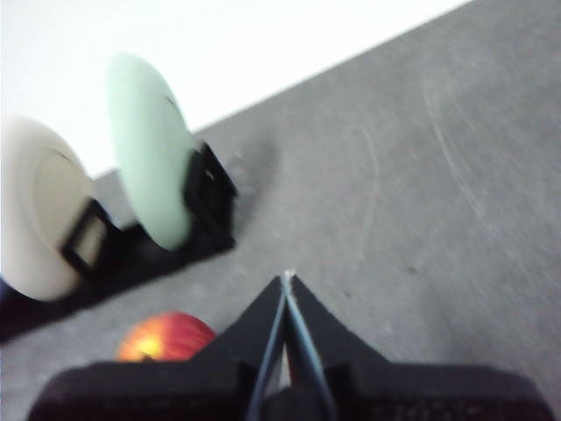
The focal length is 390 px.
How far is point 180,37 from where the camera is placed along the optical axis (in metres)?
0.679

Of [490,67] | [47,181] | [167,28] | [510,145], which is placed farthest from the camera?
[167,28]

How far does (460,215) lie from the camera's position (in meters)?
0.321

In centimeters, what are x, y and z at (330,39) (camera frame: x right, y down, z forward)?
(7.6, -29.9, 69.5)

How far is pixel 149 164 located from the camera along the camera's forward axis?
0.339 metres

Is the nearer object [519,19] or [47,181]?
[47,181]

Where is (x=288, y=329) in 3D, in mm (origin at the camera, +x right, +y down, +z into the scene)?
(0, 34, 112)

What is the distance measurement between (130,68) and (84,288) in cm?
24.7

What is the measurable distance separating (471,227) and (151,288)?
326 mm

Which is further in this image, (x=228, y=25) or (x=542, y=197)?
(x=228, y=25)

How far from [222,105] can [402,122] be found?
400 millimetres

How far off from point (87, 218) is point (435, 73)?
482mm

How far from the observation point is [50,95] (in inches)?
28.65

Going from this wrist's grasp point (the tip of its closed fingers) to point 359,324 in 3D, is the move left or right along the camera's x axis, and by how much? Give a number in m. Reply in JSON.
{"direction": "right", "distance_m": 0.052}

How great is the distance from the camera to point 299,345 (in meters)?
0.097

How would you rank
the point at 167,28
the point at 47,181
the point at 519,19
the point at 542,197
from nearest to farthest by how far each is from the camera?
1. the point at 542,197
2. the point at 47,181
3. the point at 519,19
4. the point at 167,28

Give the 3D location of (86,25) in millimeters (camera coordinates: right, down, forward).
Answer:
(-335, -306, 661)

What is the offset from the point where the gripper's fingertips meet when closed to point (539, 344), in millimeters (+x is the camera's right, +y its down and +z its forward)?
(142, 50, 89)

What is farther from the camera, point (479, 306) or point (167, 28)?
point (167, 28)

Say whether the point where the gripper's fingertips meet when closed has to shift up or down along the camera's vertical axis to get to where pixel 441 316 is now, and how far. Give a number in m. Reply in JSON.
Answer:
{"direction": "down", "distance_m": 0.044}

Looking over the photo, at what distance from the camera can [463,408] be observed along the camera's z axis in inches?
2.08

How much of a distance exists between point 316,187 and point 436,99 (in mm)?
183

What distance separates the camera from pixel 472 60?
514mm

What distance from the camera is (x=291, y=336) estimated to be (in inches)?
4.32

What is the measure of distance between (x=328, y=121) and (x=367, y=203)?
0.216m

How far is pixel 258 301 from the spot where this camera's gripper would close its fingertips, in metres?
0.028

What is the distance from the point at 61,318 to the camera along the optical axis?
0.461m
